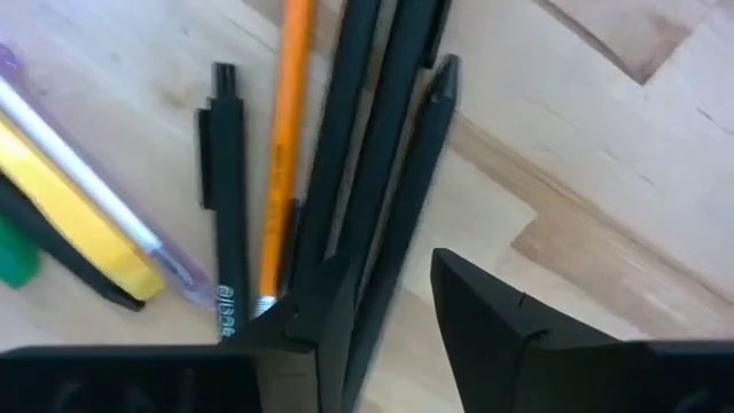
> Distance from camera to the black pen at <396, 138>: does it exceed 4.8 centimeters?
Yes
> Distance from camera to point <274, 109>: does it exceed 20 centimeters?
No
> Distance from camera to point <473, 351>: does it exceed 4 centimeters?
Yes
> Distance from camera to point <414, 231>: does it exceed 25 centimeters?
No
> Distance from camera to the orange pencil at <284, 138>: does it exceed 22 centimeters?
No
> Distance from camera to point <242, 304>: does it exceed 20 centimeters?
No
